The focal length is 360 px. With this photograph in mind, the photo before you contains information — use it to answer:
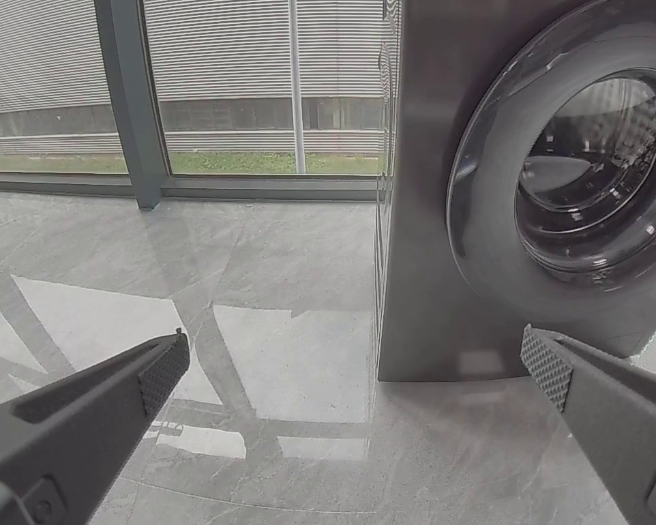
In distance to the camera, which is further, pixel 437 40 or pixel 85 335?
pixel 85 335

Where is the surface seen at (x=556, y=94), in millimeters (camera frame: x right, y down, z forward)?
(240, -161, 297)

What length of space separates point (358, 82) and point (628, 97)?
0.850m

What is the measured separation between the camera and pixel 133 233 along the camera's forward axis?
1114 mm

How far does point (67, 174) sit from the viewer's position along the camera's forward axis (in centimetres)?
133.4

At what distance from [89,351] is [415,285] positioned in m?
0.741

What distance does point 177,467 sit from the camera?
1.944 ft

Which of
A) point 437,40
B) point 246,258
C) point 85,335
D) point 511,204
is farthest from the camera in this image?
point 246,258

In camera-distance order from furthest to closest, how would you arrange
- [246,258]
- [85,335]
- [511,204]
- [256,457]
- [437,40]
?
[246,258]
[85,335]
[256,457]
[511,204]
[437,40]

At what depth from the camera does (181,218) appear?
1.174m

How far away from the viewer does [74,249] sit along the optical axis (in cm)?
103.6

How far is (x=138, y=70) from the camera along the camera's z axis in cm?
96.9

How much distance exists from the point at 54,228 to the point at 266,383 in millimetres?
1004

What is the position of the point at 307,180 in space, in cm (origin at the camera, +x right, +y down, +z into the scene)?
(-7.6, -28.8, 124.8)

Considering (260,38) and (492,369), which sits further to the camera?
(260,38)

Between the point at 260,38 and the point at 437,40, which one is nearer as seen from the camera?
the point at 437,40

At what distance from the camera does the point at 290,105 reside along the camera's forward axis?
1096 millimetres

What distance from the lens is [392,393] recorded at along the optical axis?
2.304 ft

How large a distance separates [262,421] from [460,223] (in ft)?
1.682

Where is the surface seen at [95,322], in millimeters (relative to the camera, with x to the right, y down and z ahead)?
(-577, 177, 830)

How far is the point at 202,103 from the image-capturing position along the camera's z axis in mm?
1110

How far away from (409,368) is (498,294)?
257mm

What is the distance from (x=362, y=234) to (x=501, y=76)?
2.653 feet
